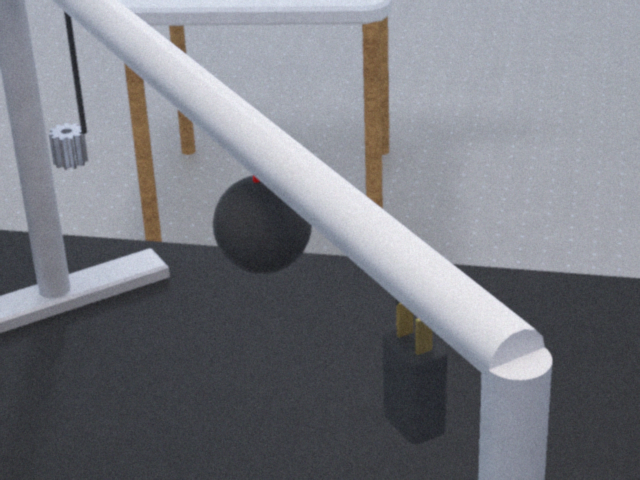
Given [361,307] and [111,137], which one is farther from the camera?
[111,137]

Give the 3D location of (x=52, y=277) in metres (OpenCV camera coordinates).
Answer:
(-0.183, 0.026, 0.939)

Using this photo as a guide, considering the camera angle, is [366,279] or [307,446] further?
[366,279]

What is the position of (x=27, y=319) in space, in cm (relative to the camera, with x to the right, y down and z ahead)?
(-20.0, 5.4, 93.8)

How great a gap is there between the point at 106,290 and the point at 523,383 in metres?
0.573

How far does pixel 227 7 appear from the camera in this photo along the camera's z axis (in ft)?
6.922

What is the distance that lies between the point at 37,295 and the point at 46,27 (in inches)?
95.21

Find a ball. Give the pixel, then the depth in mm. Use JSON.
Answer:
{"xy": [258, 228], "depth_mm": 571}

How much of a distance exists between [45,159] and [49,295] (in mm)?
104

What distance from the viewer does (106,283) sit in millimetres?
961

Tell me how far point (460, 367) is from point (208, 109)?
1.172 feet

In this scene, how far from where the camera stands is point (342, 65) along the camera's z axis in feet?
9.897

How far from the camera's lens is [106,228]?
2457mm

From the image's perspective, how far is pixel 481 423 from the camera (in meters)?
0.449

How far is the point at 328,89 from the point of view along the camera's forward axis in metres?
2.915

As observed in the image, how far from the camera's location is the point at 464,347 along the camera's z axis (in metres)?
0.442

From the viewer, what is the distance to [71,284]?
0.961 meters

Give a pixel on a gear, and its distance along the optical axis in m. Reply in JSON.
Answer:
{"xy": [68, 146], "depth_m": 0.780}

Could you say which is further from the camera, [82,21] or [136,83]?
[136,83]
